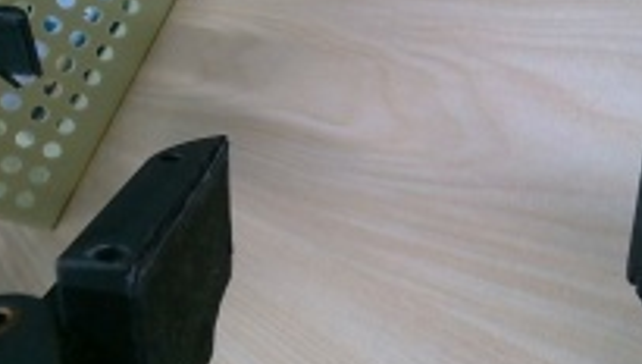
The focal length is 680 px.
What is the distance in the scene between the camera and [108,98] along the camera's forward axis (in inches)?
15.28

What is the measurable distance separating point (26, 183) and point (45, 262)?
0.148ft

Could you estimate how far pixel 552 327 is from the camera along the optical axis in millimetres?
158

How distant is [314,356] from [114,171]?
19.8cm

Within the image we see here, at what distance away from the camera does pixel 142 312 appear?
71mm

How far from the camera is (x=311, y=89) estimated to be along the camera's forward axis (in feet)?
0.867

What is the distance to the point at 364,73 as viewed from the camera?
0.245 meters

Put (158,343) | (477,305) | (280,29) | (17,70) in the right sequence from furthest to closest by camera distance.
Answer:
(280,29) → (17,70) → (477,305) → (158,343)

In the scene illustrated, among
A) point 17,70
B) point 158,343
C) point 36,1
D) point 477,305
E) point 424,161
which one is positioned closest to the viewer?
point 158,343

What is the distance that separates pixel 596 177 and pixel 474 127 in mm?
44

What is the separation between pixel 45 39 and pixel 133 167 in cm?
8.3

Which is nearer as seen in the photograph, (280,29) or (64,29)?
(280,29)

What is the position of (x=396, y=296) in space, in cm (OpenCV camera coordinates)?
(2.2, 3.2, 19.6)

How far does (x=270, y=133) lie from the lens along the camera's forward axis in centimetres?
27.4

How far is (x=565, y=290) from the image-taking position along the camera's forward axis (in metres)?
0.159

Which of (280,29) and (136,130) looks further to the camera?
(136,130)

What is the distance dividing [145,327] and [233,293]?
7.19 inches

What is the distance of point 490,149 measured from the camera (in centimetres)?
19.0

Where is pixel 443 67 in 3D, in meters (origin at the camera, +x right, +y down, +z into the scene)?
(0.040, -0.037, 0.216)

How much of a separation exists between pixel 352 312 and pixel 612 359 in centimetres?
8.1

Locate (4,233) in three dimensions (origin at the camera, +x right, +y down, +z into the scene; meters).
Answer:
(-0.204, 0.033, 0.458)

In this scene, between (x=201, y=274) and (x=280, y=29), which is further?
(x=280, y=29)

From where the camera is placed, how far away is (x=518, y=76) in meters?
0.192
